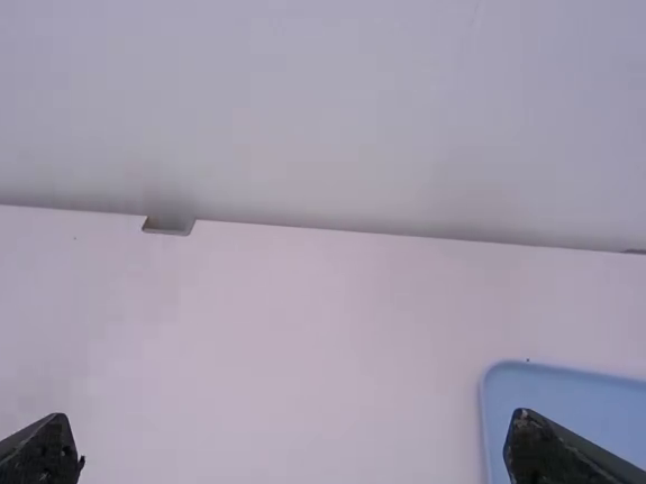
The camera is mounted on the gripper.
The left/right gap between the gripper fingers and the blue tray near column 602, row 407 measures 27.6 cm right.
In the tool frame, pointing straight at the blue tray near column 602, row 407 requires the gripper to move down.
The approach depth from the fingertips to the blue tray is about 22.6 cm.
